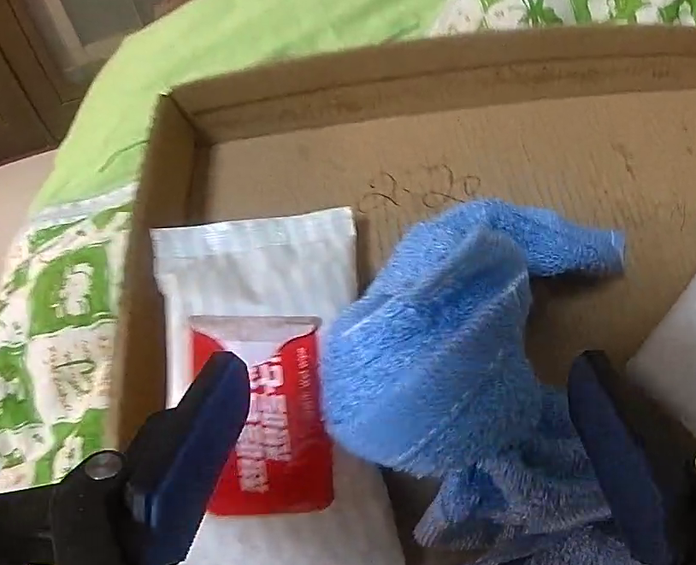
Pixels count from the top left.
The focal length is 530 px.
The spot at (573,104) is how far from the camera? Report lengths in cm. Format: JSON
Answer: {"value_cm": 22.2}
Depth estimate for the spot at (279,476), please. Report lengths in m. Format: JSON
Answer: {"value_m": 0.145}
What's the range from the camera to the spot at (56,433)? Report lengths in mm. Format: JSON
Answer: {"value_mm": 200}
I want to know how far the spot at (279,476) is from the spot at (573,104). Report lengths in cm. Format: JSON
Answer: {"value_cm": 20.3}
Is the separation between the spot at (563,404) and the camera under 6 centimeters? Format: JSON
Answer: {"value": false}
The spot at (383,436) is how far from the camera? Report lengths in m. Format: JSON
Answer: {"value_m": 0.121}
